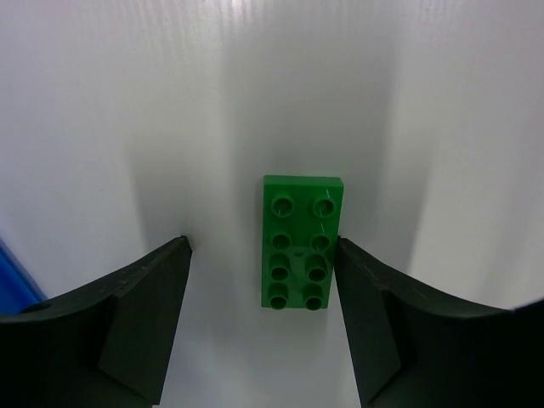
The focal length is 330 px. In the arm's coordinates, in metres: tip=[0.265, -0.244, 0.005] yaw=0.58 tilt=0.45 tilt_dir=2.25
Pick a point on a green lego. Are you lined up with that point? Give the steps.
Green lego: at (301, 206)
Spot straight below the gripper: (260, 245)
Offset right in the picture ≈ 0.017 m
Offset up in the picture ≈ 0.024 m
Picture right, in the arm's axes = (cos(yaw), sin(yaw)) = (cos(0.58), sin(0.58)) = (0.836, 0.548)
Picture up, in the arm's axes = (-sin(yaw), cos(yaw)) = (-0.548, 0.836)
Move = offset right × picture right + offset up × picture up = 0.017 × (0.836, 0.548) + 0.024 × (-0.548, 0.836) = (0.001, 0.029) m
Target = tip + move = (0.265, -0.244) + (0.001, 0.029) = (0.266, -0.215) m
Length of the move = √(0.001² + 0.029²) = 0.029 m
Lined up (within 0.02 m)? 0.029 ≥ 0.02, so no
